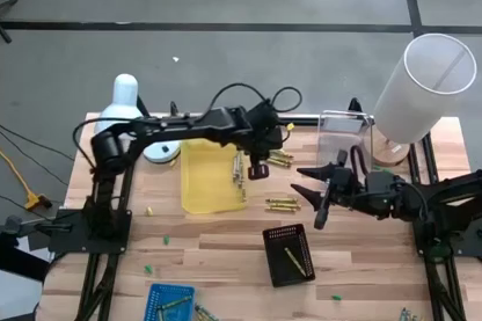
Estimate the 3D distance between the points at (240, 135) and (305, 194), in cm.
19.9
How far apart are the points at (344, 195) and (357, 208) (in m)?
0.073
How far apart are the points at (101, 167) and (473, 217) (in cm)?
81.5
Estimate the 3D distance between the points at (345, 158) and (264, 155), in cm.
23.9
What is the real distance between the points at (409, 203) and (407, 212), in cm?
2.2
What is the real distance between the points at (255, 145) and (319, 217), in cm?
26.6
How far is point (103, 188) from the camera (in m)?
0.812
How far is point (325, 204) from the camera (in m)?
0.806
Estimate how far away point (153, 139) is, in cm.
73.6
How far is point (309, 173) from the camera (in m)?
0.838
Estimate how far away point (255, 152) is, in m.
0.966
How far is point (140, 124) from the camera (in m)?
0.725
